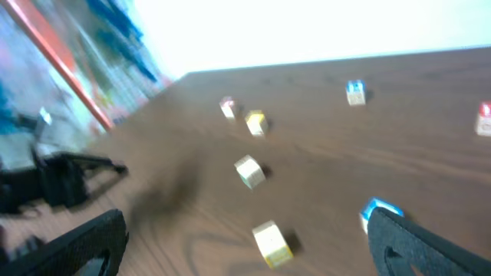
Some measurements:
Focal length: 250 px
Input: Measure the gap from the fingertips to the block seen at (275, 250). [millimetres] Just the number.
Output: 206
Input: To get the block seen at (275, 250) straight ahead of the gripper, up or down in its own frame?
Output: down
